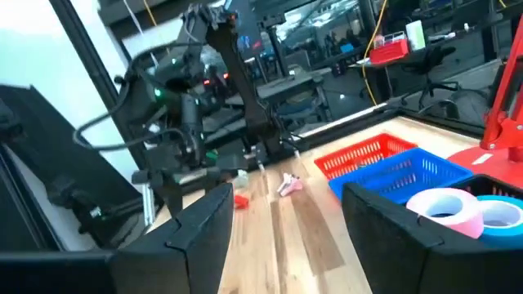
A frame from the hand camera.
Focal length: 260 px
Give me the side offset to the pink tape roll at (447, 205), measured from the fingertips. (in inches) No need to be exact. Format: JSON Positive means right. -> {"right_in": 7}
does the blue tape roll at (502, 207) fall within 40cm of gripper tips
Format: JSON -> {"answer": true}
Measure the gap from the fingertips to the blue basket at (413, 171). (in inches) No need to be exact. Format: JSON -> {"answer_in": 15}
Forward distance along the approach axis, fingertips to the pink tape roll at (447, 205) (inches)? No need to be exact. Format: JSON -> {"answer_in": 5}
